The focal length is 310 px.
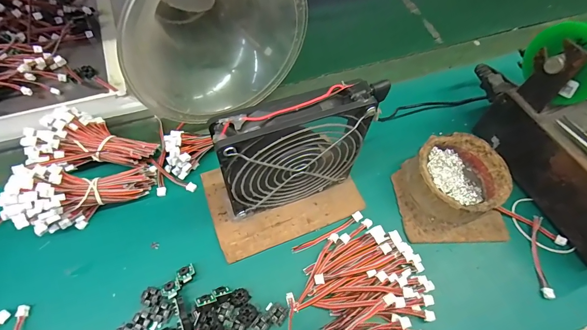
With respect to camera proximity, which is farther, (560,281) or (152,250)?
(560,281)

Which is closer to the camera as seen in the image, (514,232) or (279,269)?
(279,269)

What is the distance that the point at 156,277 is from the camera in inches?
10.55

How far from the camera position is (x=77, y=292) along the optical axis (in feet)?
0.850

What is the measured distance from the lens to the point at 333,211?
12.00 inches

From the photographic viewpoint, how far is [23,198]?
0.800 feet

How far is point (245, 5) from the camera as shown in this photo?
320 millimetres

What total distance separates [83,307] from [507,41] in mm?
624

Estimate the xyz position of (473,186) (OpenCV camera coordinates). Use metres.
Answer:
(0.189, 0.022, 0.326)

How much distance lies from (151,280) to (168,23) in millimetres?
270

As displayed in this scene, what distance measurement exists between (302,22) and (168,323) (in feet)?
0.977

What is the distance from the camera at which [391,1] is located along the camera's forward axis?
0.520m

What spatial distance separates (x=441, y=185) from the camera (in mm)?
319

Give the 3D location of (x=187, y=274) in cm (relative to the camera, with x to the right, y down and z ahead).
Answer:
(-8.9, 9.1, 25.9)

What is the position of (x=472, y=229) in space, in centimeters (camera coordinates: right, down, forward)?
(17.5, 6.3, 30.3)

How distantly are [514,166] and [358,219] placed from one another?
0.182 m

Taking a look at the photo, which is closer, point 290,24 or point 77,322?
point 77,322

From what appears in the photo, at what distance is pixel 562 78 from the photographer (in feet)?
0.878

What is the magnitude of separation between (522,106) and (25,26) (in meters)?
0.584

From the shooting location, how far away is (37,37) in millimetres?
395

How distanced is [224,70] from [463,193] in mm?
283
